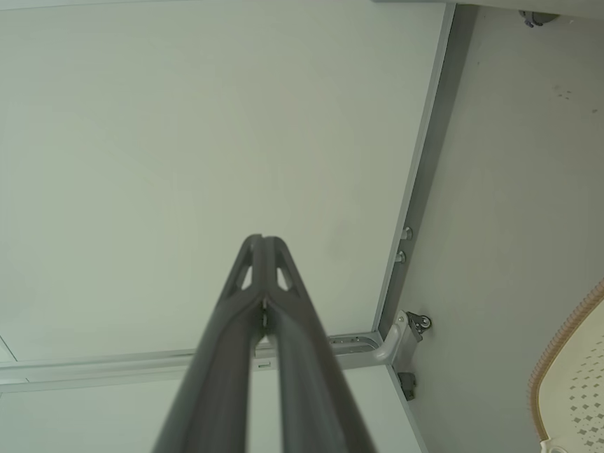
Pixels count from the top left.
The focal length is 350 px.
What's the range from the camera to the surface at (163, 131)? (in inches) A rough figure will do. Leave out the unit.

27

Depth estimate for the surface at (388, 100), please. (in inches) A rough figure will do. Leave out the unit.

30

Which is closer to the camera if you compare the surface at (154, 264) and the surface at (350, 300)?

surface at (154, 264)

